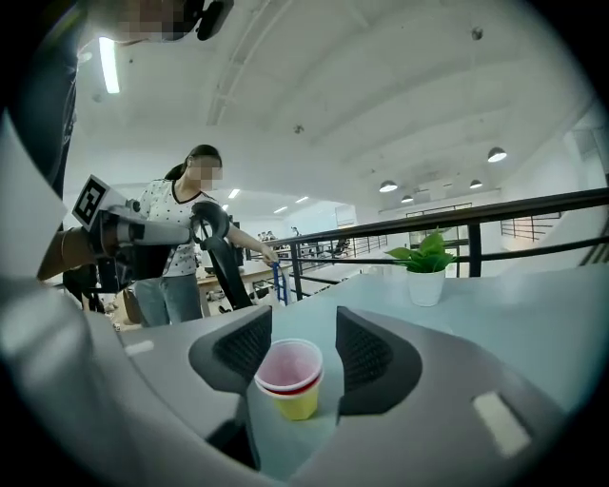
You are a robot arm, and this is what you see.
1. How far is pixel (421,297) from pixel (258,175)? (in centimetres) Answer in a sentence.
From pixel (421,297) to pixel (258,175) it is 337.9cm.
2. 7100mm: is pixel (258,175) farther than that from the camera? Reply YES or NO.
NO.
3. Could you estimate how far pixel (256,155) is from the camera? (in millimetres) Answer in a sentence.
In this image, the depth of pixel (256,155) is roughly 2852mm.
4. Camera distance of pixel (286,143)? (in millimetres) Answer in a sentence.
The range from the camera to pixel (286,143) is 3262mm.
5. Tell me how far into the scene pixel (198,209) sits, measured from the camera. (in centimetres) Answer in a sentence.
Relative to the camera, pixel (198,209) sits at a depth of 48.3cm.
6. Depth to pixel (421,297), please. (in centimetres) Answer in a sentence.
In this image, the depth of pixel (421,297) is roughly 31.3cm.
